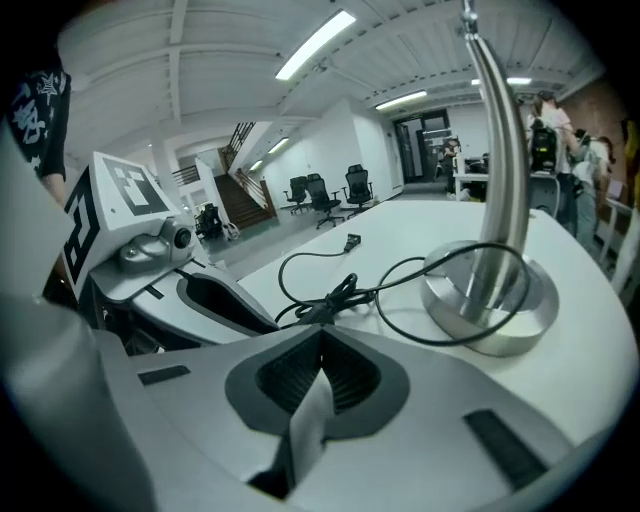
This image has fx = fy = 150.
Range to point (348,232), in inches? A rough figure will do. Approx. 15 in
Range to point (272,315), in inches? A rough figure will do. Approx. 7 in
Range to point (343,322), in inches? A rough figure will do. Approx. 6 in
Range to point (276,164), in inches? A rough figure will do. Approx. 202 in
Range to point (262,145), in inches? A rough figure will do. Approx. 162 in
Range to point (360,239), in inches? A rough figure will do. Approx. 11 in
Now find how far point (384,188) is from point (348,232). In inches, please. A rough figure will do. Approx. 168 in
